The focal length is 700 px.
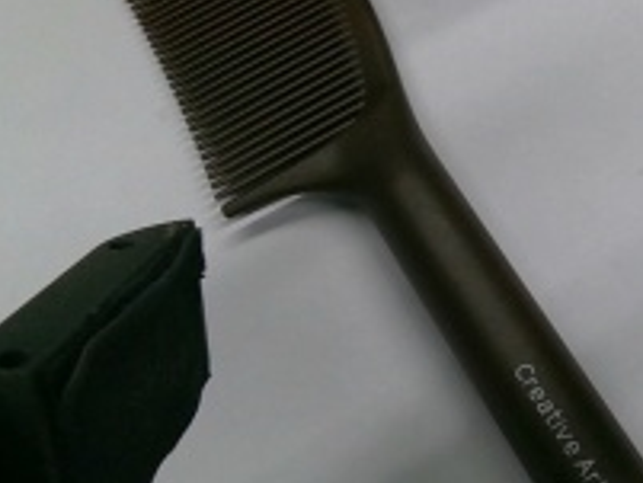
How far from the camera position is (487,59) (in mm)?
161

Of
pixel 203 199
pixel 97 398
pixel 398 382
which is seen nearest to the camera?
pixel 97 398

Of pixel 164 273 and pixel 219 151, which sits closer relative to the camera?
pixel 164 273

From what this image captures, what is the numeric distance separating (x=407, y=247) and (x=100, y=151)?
0.075 metres

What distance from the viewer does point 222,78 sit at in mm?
169

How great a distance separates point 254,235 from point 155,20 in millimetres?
63

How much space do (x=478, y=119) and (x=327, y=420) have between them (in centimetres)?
7.4

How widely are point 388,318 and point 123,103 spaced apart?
0.264 ft

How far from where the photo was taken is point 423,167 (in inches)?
5.59

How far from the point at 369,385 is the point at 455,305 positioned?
0.024 meters

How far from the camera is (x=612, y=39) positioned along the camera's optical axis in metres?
0.158

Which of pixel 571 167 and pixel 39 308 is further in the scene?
pixel 571 167

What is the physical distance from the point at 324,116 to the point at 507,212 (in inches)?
1.78

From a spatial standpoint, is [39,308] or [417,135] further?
[417,135]

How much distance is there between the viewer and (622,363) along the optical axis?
13.1 centimetres

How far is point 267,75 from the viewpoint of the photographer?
0.164 meters

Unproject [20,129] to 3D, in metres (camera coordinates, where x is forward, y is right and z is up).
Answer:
(0.171, -0.067, 0.025)

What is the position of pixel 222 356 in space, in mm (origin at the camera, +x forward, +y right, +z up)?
(145, -19, -23)

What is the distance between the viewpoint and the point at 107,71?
0.174m

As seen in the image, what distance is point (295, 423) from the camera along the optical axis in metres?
0.137

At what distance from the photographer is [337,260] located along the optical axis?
0.148m

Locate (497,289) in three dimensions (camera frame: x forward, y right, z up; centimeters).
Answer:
(12.9, 3.4, -0.9)

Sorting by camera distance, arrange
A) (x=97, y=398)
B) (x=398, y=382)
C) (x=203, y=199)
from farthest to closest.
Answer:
1. (x=203, y=199)
2. (x=398, y=382)
3. (x=97, y=398)
